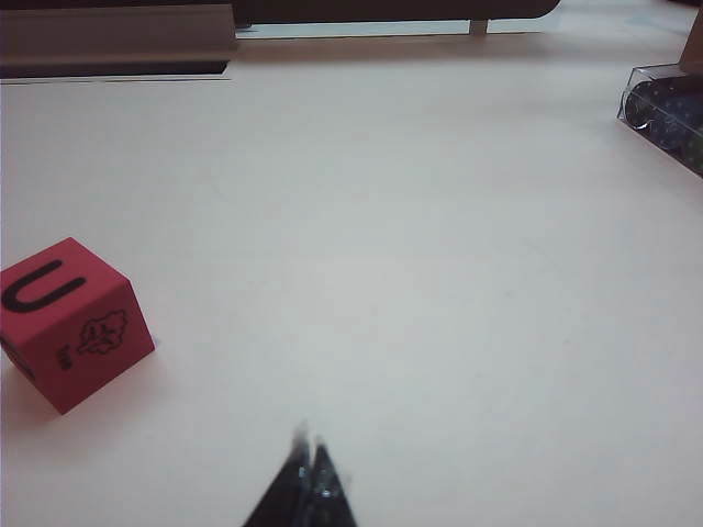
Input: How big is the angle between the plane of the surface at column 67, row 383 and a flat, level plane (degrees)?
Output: 89
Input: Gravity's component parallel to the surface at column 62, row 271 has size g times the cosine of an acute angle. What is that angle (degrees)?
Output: 87
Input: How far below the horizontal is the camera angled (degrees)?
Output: 39
